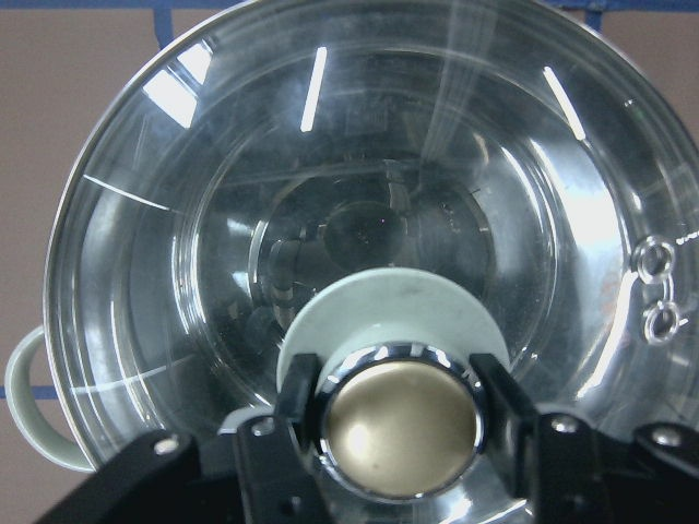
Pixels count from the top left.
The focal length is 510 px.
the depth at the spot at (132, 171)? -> Roughly 7.7 inches.
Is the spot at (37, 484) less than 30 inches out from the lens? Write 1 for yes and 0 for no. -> 1
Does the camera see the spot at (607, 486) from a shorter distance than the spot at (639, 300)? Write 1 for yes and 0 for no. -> 1
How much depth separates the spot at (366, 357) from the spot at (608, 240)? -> Roughly 3.9 inches.
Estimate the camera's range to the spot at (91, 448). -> Roughly 7.5 inches.
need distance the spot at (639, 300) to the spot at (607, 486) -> Roughly 5.7 inches.
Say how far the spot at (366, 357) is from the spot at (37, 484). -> Roughly 13.4 inches.
